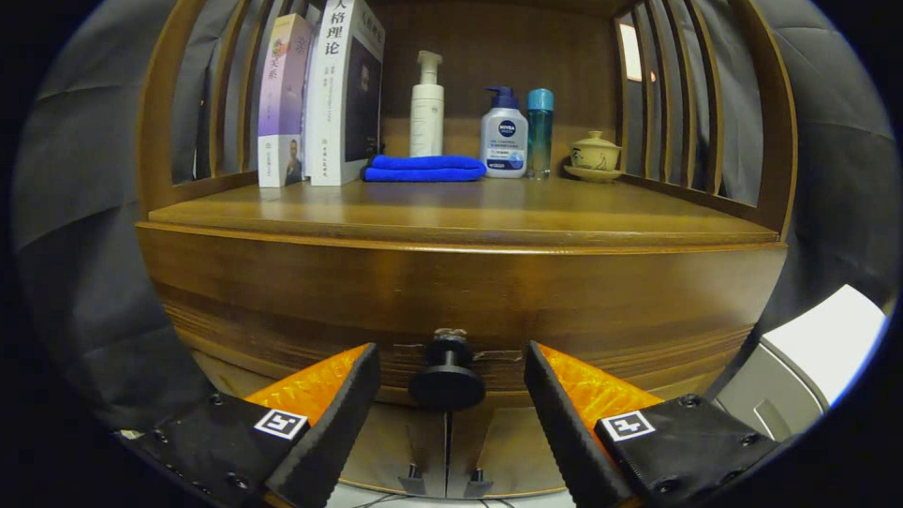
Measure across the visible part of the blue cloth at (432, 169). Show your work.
Real size ≈ 13.3 cm
Edge pixels: (365, 169), (485, 169)
Size in the image = 485 - 365 = 120 px
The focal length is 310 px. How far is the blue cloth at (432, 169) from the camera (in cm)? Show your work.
Depth = focal length × real size / size in the image = 310 × 13.3 / 120 = 34.4 cm
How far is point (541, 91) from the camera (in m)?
0.358
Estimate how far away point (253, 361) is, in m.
0.170
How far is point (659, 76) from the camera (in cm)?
30.1
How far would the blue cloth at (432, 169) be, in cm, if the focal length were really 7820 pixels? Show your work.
Depth = focal length × real size / size in the image = 7820 × 13.3 / 120 = 866.7 cm
